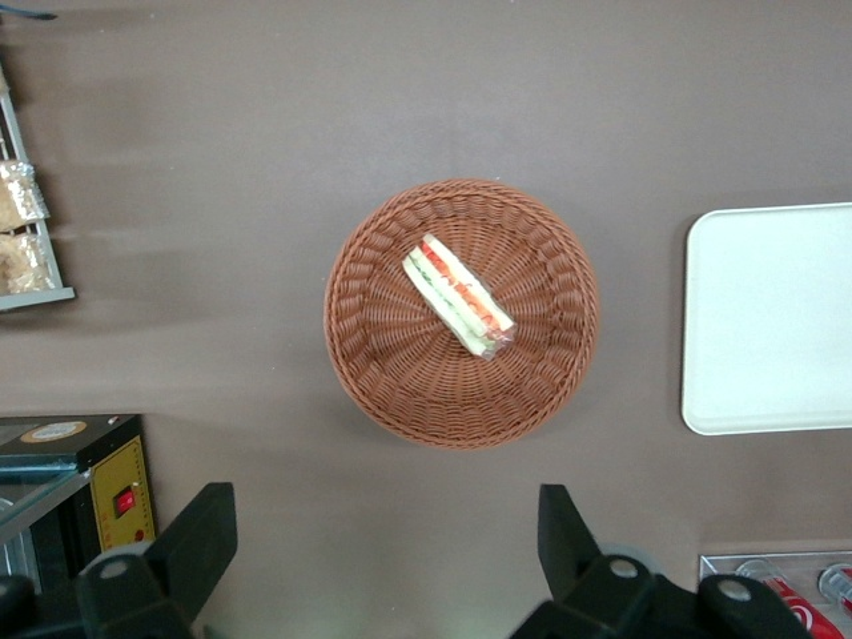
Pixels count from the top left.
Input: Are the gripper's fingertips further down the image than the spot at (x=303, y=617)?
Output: No
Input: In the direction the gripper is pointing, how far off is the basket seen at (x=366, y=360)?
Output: Around 0.433 meters
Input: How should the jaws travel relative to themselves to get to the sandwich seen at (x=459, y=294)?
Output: Right 0.044 meters, up 0.026 meters, forward 0.351 meters
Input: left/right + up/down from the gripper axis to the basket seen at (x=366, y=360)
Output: Left 0.058 meters, down 0.059 meters
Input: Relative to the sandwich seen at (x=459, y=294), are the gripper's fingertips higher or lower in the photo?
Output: Lower
